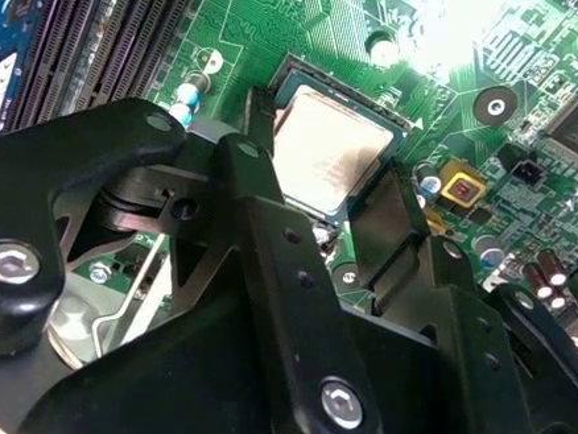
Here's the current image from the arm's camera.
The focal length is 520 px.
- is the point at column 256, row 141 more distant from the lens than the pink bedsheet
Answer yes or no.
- Can't see any pink bedsheet
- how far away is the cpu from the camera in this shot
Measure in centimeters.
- Approximately 15.1 cm
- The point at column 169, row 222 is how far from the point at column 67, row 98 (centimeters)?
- Approximately 6.2 cm
